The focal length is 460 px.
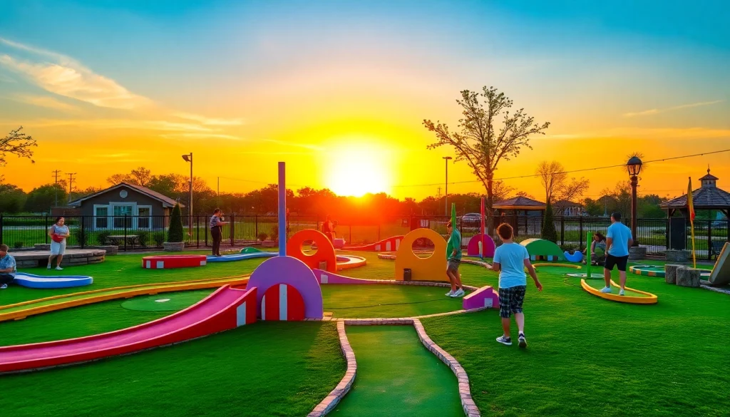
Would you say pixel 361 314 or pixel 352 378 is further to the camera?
pixel 361 314

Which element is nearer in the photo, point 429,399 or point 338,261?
point 429,399

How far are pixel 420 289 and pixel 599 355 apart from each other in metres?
5.79

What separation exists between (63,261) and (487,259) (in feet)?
51.7

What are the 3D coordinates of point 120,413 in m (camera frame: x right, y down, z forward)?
(-2.21, 1.84, 4.12)

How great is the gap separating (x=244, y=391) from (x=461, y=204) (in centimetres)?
6784

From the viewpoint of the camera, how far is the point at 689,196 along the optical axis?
12.7m

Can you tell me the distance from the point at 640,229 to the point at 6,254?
69009mm

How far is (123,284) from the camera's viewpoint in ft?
40.5

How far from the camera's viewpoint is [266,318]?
7758 millimetres

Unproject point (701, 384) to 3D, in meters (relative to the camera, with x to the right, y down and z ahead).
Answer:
(3.53, 1.84, 4.80)

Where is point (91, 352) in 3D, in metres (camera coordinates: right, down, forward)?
(-3.38, 1.78, 5.66)

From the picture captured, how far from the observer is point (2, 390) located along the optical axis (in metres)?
4.81

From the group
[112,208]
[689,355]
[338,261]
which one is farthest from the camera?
[112,208]

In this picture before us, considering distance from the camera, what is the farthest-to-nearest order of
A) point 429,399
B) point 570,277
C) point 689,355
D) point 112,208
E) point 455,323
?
point 112,208 > point 570,277 > point 455,323 > point 689,355 > point 429,399

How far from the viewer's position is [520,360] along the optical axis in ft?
18.1

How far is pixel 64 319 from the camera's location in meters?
8.12

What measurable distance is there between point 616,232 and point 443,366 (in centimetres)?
623

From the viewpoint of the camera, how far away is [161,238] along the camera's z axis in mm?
25609

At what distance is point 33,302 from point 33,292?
2.03m

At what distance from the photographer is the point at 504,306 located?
6.15 meters

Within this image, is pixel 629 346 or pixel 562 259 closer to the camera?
pixel 629 346

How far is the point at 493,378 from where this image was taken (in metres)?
4.91
